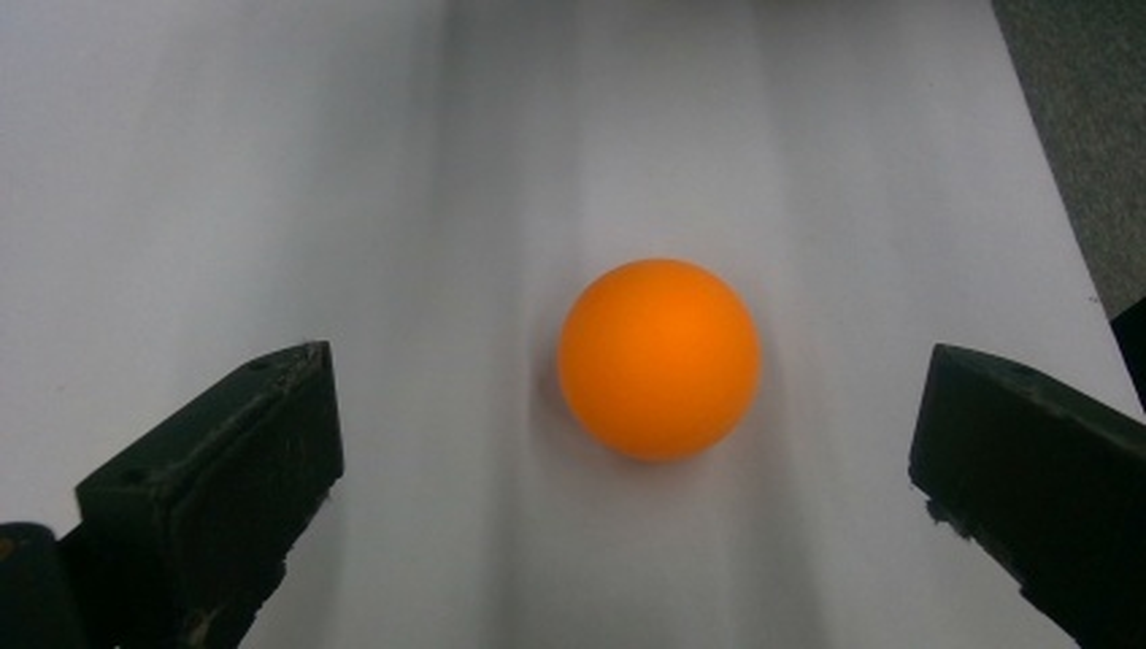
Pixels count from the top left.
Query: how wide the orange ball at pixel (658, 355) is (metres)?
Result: ~0.037 metres
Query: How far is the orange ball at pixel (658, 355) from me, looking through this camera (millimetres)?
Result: ~104 millimetres
